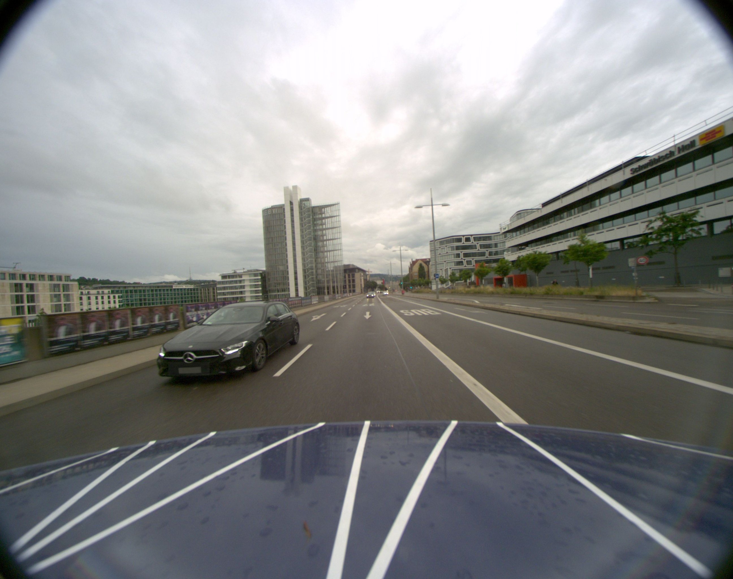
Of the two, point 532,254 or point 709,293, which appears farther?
point 532,254

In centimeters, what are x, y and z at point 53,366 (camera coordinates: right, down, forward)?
(-667, 156, 545)

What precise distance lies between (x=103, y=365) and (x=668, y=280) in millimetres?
56434

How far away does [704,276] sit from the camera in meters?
31.7

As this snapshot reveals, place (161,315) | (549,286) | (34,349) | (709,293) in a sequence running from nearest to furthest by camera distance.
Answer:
(34,349)
(161,315)
(709,293)
(549,286)

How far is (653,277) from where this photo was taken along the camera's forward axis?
37.4 meters

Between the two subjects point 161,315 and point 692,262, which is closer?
point 161,315

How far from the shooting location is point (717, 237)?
30323 millimetres

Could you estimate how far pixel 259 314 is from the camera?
6706mm

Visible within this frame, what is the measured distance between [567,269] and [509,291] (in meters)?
27.5

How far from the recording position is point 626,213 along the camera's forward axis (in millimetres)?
42754

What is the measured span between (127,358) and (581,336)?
1268 centimetres

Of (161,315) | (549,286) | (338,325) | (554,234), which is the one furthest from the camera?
(554,234)

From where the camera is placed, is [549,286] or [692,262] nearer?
[549,286]

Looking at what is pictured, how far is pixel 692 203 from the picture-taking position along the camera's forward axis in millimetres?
31366

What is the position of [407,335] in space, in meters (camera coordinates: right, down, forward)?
(1.29, 1.43, 8.48)

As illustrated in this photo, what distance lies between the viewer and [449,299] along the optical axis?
85.8 ft

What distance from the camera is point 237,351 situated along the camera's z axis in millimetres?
4854

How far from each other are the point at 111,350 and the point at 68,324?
1.25m

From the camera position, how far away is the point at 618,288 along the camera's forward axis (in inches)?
867

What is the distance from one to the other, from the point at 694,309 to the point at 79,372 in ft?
76.8

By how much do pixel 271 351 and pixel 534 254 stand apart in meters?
37.0

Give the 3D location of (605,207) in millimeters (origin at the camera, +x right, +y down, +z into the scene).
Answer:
(38608, -13729, 41888)
